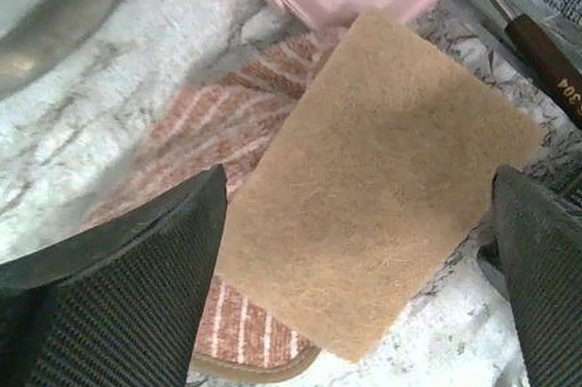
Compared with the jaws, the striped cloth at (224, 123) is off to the left.
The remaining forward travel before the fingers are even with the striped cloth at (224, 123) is 3.3 inches.
